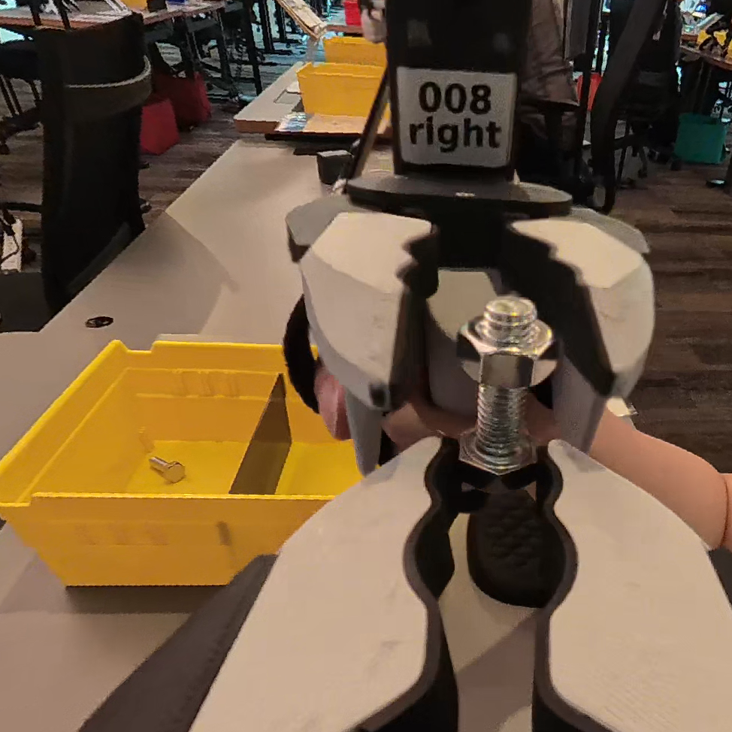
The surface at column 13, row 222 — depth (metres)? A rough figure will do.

2.83

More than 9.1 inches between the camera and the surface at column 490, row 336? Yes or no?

No.

